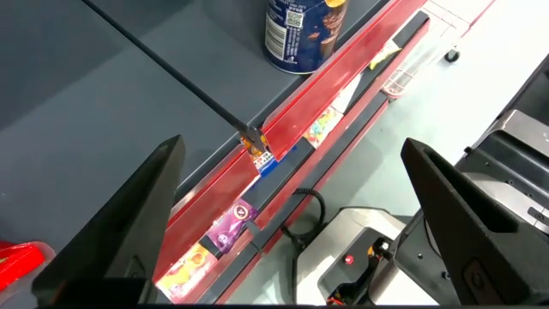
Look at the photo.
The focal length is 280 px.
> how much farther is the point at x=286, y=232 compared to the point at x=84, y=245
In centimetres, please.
93.2 centimetres
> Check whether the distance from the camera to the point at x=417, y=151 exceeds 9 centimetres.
yes
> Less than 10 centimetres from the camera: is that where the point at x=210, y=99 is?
no
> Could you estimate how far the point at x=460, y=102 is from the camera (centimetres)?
148.2 centimetres
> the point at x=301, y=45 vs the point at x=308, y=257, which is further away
the point at x=308, y=257
